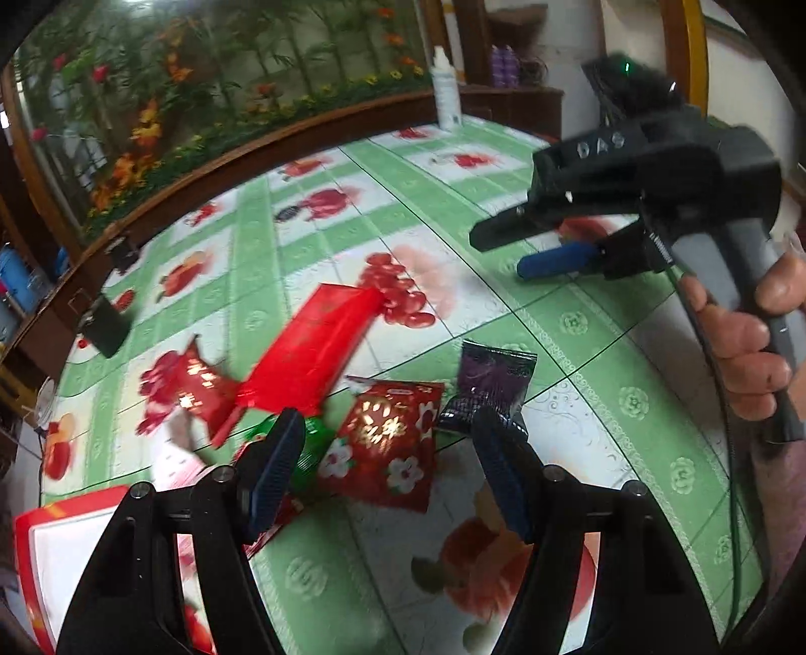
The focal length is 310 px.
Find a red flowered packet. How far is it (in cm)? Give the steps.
Location: (388, 449)
Opposite edges: (336, 433), (435, 448)
Span in the image = sqrt((435 - 336)**2 + (448 - 433)**2) = 100 px
Physical span ~ 4.8 cm
Depth = focal length * physical span / span in the image = 310 * 4.8 / 100 = 14.9 cm
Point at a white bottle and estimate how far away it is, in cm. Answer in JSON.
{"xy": [446, 101], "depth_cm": 44.8}
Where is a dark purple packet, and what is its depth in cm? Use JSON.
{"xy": [489, 383], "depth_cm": 15.4}
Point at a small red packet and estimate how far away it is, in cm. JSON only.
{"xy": [197, 388], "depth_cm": 16.4}
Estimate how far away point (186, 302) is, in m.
0.283
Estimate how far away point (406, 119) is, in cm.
105.9
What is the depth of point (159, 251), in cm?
40.8
